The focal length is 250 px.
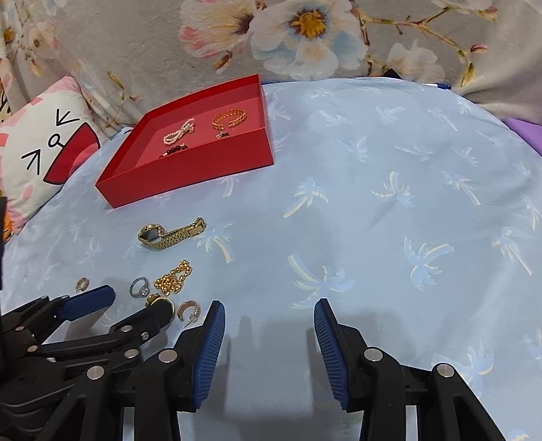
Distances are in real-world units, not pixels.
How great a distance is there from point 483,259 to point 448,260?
35 mm

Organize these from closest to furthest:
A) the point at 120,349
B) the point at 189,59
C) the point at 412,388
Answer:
the point at 412,388 < the point at 120,349 < the point at 189,59

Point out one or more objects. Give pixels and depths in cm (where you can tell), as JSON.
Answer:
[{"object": "tray", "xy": [186, 167], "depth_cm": 28.0}, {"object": "floral blanket", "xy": [308, 25]}, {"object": "cat-face pillow", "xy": [44, 151]}, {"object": "jewelry", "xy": [170, 281], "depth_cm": 19.2}]

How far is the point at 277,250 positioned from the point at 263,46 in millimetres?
444

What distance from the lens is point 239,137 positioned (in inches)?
10.23

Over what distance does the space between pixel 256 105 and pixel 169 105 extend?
0.179 meters

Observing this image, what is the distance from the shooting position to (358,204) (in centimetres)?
21.6

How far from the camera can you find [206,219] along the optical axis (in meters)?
0.243

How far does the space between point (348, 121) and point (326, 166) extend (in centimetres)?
11.3

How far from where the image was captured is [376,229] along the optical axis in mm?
191

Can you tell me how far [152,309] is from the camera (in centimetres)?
14.5

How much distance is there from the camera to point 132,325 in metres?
0.121

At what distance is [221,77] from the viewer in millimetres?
495

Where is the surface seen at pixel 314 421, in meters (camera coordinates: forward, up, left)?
(0.100, -0.105, -0.023)

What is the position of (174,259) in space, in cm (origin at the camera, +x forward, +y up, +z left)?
(21.2, -3.4, 8.6)

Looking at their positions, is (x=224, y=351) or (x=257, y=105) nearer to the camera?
(x=224, y=351)

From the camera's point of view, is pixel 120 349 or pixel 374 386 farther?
pixel 120 349

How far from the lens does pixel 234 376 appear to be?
5.05 inches
